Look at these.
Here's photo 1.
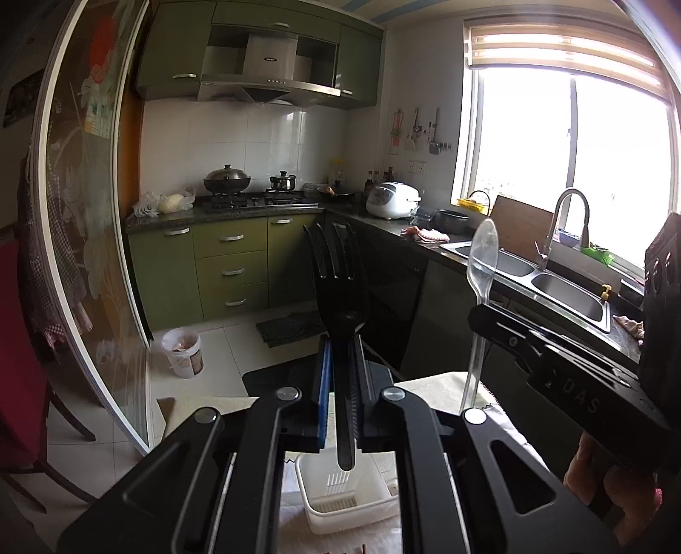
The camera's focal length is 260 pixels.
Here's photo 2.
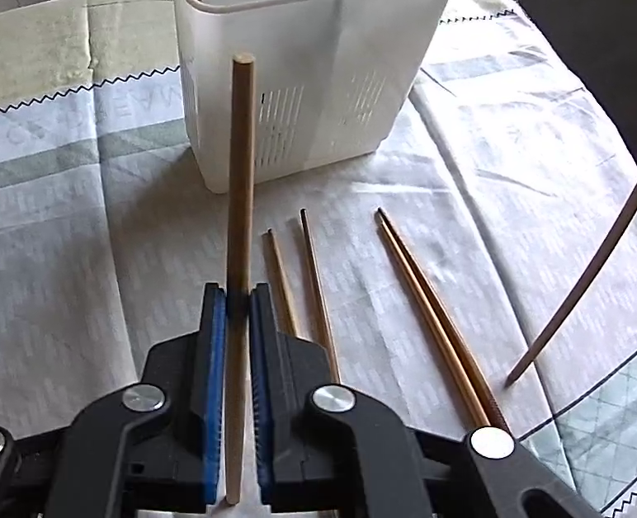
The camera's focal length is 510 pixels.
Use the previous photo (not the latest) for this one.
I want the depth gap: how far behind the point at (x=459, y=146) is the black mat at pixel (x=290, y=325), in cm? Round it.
41
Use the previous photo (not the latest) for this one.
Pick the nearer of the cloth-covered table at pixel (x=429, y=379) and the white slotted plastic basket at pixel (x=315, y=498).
white slotted plastic basket
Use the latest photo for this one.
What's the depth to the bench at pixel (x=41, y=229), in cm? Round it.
29
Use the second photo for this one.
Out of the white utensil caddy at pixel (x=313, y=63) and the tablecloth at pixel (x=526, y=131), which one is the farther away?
tablecloth
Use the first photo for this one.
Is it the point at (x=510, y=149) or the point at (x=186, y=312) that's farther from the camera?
point at (x=186, y=312)
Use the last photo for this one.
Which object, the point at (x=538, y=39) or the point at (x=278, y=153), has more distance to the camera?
point at (x=538, y=39)
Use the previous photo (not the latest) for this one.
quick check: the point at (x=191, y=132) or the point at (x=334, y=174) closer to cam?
point at (x=191, y=132)
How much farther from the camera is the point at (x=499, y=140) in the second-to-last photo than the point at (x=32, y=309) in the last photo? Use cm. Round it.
95
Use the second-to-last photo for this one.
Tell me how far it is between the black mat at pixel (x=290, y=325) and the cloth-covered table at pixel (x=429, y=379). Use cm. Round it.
138
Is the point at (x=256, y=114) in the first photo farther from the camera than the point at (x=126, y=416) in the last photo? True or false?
True
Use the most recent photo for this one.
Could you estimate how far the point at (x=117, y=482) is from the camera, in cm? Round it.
6
